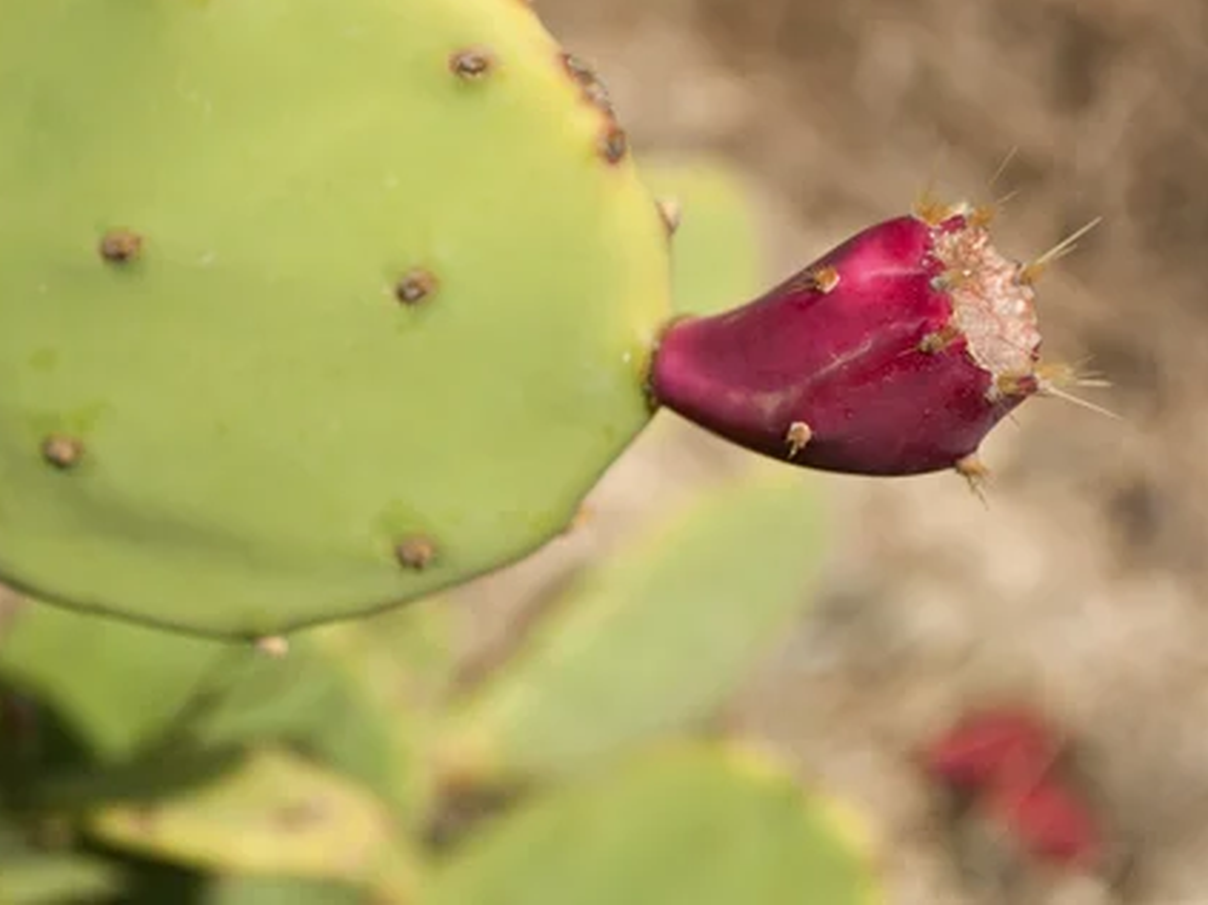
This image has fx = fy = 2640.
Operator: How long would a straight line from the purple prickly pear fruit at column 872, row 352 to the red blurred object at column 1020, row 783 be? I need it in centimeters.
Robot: I get 36.6 centimeters.
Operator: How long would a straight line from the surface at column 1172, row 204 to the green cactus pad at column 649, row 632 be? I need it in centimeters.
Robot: I get 24.2 centimeters.
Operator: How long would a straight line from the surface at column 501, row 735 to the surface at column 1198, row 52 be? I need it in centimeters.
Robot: I get 29.8 centimeters.
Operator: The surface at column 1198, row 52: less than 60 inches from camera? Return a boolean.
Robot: true
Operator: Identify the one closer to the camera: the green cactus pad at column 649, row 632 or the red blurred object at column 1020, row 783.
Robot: The green cactus pad, I think.
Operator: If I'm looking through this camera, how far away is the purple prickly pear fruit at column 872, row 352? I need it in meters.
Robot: It's about 0.331 meters away.
